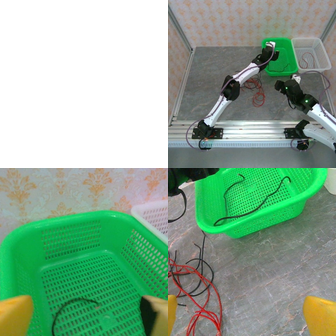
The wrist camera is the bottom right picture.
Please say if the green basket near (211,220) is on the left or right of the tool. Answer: Left.
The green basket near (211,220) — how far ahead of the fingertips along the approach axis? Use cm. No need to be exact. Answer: 25 cm.
